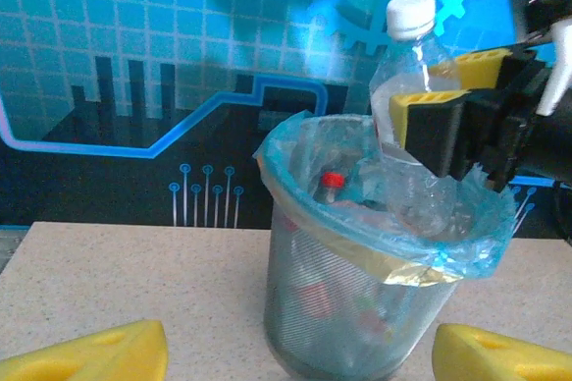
**Question:** Exercise: find the lateral displacement from the fingertips to the red cap. (Unit: m)
**Answer:** 0.043 to the right

**Question:** How far to go forward till I'm level with the red cap in m?
**Answer:** 0.419

